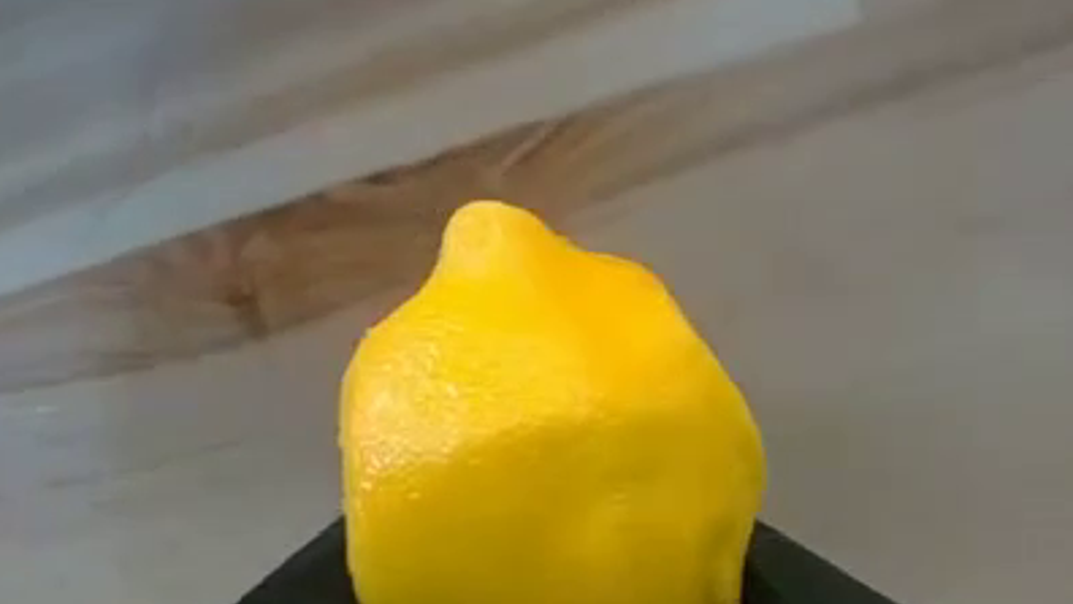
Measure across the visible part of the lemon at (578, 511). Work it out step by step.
Physical span ≈ 4.0 cm
Edge pixels: (345, 511), (754, 511)
Apparent span = 754 - 345 = 409 px
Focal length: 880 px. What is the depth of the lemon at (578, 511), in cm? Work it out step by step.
Depth = focal length × physical span / apparent span = 880 × 4.0 / 409 = 8.6 cm
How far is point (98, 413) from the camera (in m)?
0.12
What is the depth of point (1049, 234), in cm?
11.4
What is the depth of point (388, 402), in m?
0.08
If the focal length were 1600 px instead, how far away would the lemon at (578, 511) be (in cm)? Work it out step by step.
Depth = focal length × physical span / apparent span = 1600 × 4.0 / 409 = 15.6 cm
